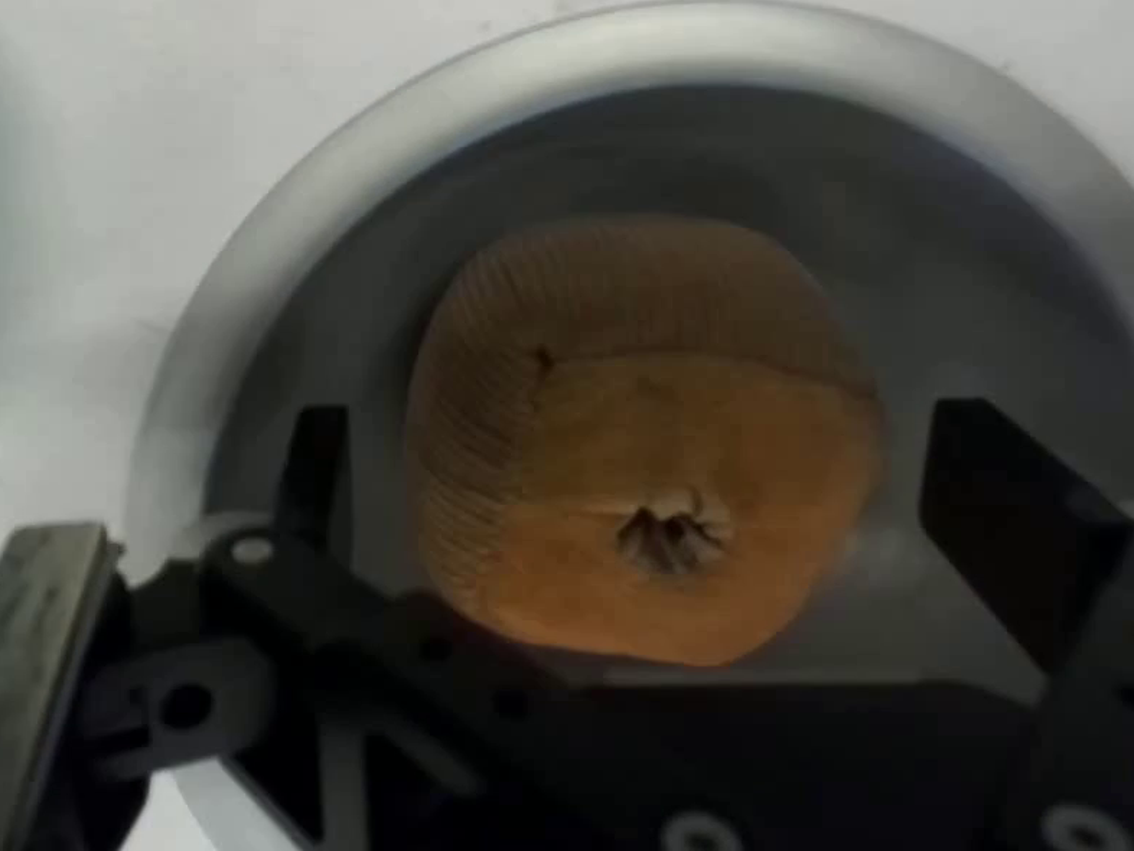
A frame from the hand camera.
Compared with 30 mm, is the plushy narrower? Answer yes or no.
No.
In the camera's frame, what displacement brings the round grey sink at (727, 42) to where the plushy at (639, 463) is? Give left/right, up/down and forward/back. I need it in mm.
11 mm left, 55 mm down, 1 mm forward.
